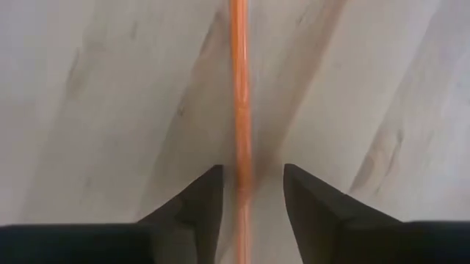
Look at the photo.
how much the gripper must go left-right, up-down and front-back for touching the thin orange utensil @ column 240, row 95? Give it in metres.
Answer:
left by 0.007 m, up by 0.035 m, forward by 0.007 m
